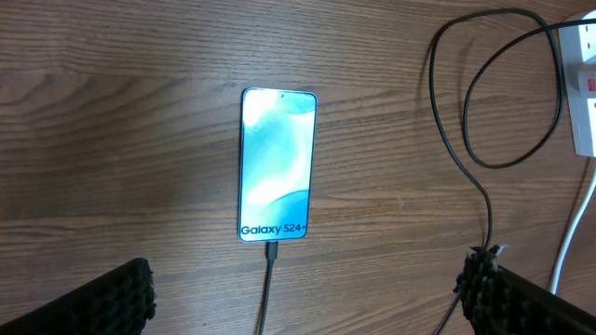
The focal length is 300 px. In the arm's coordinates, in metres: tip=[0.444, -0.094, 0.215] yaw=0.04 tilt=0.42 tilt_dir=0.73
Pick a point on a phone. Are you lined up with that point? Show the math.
Phone: pixel (277, 111)
Where the gripper would land: (224, 160)
Offset right in the picture ≈ 0.051 m
Offset up in the picture ≈ 0.049 m
Picture right, in the arm's axes = (cos(yaw), sin(yaw)) = (cos(0.04), sin(0.04)) = (0.999, 0.040)
Picture up, in the arm's axes = (-sin(yaw), cos(yaw)) = (-0.040, 0.999)
Move = offset right × picture right + offset up × picture up = 0.051 × (0.999, 0.040) + 0.049 × (-0.040, 0.999) = (0.049, 0.051) m
Goal = tip + move = (0.444, -0.094) + (0.049, 0.051) = (0.493, -0.043) m
Distance to move = √(0.049² + 0.051²) = 0.071 m
Lined up (within 0.02 m)? 0.071 ≥ 0.02, so no
